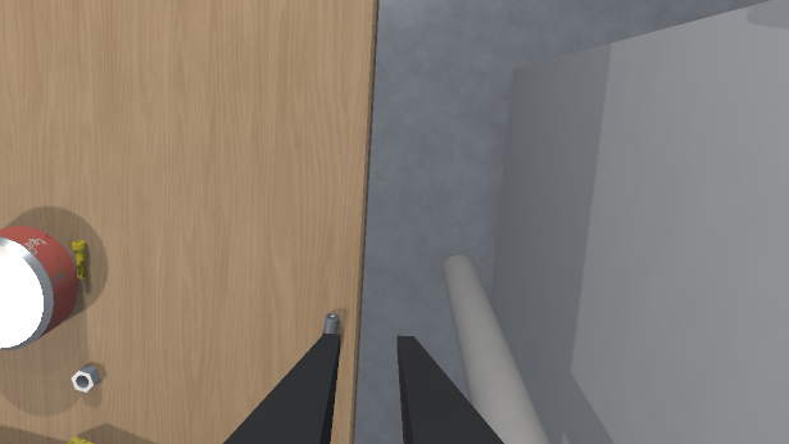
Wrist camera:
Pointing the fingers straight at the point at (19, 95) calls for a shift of 25.7 cm left and 8.3 cm up.
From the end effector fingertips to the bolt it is 28.2 cm.
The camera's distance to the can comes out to 32.5 cm.
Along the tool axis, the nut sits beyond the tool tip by 18.2 cm.
